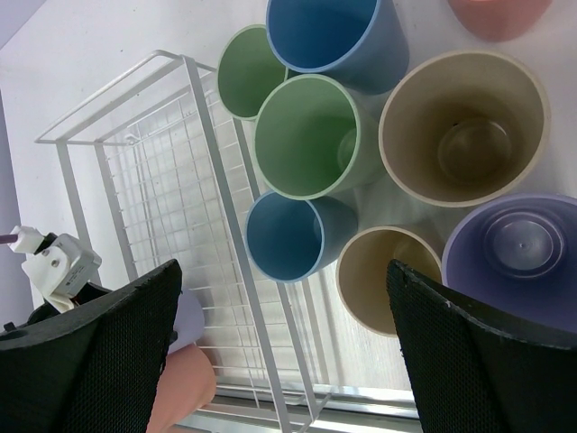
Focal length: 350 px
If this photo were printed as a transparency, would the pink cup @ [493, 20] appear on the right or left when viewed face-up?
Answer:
right
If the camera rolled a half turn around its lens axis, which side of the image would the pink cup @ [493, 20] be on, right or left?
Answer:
left
